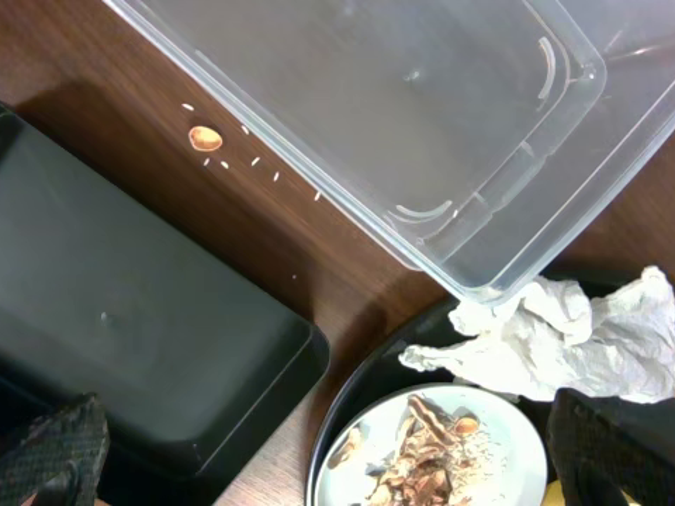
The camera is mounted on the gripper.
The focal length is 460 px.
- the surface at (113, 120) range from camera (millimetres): 289
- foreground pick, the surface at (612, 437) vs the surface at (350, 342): surface at (612, 437)
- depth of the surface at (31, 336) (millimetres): 315
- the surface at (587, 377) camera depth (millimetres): 319
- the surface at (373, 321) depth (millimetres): 341
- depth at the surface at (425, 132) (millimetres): 310
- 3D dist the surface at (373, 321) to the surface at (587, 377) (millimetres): 154
